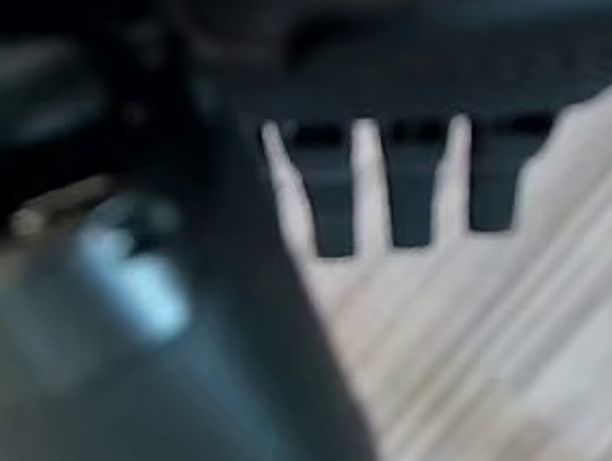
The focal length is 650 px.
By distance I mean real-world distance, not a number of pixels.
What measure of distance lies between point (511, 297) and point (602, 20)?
0.585 m

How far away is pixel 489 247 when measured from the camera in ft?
2.049

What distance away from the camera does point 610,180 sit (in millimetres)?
572

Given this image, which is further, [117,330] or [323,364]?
[323,364]

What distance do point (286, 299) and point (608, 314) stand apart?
56.5 centimetres

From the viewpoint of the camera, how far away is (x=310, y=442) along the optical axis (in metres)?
0.069

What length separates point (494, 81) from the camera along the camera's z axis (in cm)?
6.5

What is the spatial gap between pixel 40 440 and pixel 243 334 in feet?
0.059

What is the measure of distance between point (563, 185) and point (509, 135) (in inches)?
20.61

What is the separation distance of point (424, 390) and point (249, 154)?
615mm

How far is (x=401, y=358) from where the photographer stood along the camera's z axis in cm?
66.5

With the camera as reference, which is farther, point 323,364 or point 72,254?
point 323,364

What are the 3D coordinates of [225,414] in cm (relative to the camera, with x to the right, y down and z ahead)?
(-0.7, 1.7, 6.1)

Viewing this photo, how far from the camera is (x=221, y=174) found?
0.208 feet

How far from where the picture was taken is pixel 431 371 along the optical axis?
645 mm

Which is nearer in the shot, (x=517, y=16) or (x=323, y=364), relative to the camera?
(x=517, y=16)

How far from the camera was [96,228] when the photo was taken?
54 mm

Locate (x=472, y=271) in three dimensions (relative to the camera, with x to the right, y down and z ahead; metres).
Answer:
(0.166, 0.041, 0.634)

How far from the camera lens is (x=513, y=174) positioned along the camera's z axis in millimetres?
130

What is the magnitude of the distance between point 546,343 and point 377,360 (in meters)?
0.178

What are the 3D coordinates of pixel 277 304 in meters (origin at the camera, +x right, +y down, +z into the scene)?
(-0.003, 0.008, 0.068)
